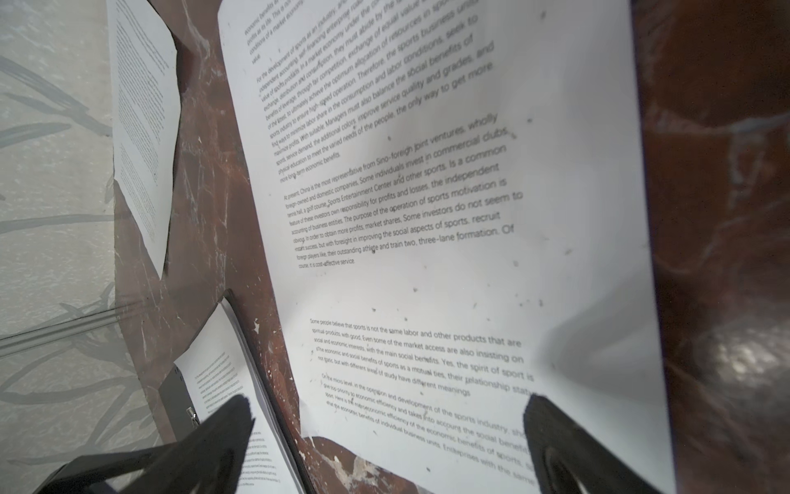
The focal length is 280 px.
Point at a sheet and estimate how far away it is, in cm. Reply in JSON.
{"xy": [440, 124], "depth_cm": 11.4}
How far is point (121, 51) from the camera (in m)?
0.329
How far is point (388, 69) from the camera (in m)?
0.124
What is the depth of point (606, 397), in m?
0.096
